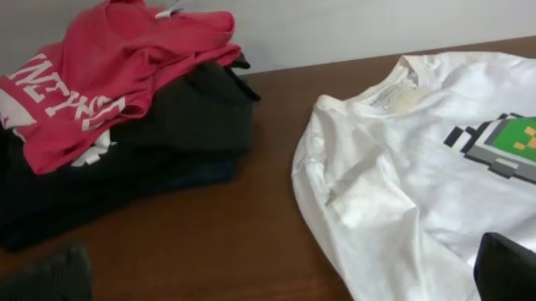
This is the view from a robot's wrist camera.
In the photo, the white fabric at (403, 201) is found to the right of the gripper.
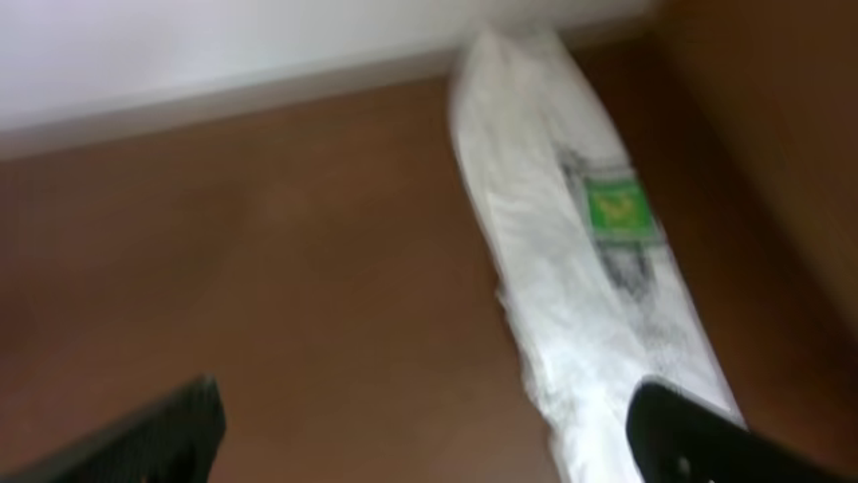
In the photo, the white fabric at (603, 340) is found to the right of the gripper.
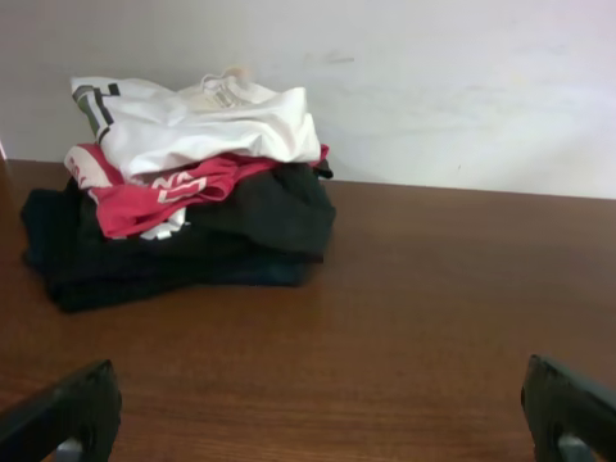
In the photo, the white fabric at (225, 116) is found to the left of the gripper.
